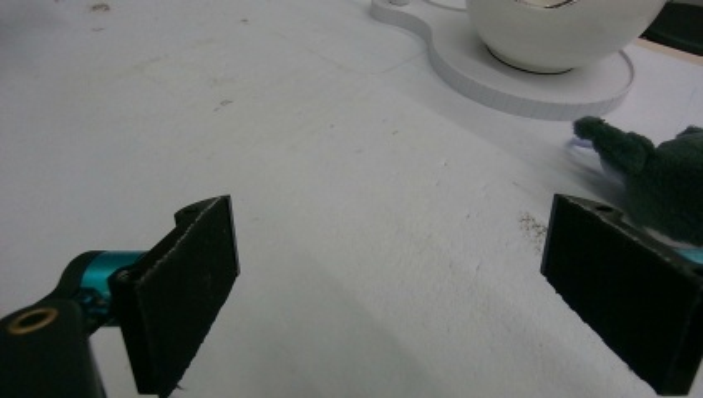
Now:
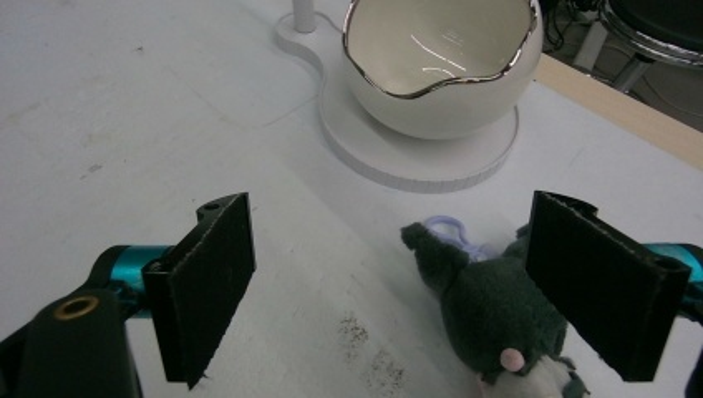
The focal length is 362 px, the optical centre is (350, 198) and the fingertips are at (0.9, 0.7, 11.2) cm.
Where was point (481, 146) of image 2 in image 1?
[603, 81]
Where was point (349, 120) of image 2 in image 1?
[467, 61]
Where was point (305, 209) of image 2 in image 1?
[446, 132]
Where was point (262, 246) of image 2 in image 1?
[414, 161]
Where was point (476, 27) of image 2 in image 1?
out of view
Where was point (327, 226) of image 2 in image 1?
[473, 145]
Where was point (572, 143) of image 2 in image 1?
[685, 85]
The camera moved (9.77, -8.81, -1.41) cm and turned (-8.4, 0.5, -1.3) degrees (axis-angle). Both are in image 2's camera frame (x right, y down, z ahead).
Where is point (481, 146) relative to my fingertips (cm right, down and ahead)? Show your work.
In image 1: (603, 81)
Lens distortion: small
Without the rotation = (603, 81) rotated by (8.4, -0.5, 1.3) degrees = (617, 26)
Parallax in x = 617 - 481 = 136 px
Pixels from centre = 617 - 350 = 267 px
Depth = (focal length * move right - pixels from centre * move ahead) / parallax = (362 * 9.77 - 267 * (-1.41)) / 136 = (3536.74 - (-376.47)) / 136 = 3913.21 / 136 = 28.8 cm
Right of the camera = (x - centre x) * depth / focal length = (481 - 350) * 28.8 / 362 = 10.4 cm
Down from the camera = (y - centre y) * depth / focal length = (146 - 198) * 28.8 / 362 = -4.1 cm
Offset = (right, down, depth) - fingertips = (10.4, -4.1, 28.8) - (0.9, 0.7, 11.2) = (9.5, -4.8, 17.6) cm
Would the fingertips close on that exact spot? no
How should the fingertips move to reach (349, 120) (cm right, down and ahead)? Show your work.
In image 1: (467, 61)
Lens distortion: small
Without the rotation = (467, 61) rotated by (8.4, -0.5, 1.3) degrees = (475, 0)
Parallax in x = 475 - 349 = 126 px
Pixels from centre = 475 - 350 = 125 px
Depth = (focal length * move right - pixels from centre * move ahead) / parallax = (362 * 9.77 - 125 * (-1.41)) / 126 = (3536.74 - (-176.25)) / 126 = 3712.99 / 126 = 29.5 cm
Right of the camera = (x - centre x) * depth / focal length = (349 - 350) * 29.5 / 362 = -0.1 cm
Down from the camera = (y - centre y) * depth / focal length = (120 - 198) * 29.5 / 362 = -6.4 cm
Offset = (right, down, depth) - fingertips = (-0.1, -6.4, 29.5) - (0.9, 0.7, 11.2) = (-1.0, -7.1, 18.3) cm
Would the fingertips close on that exact spot? no
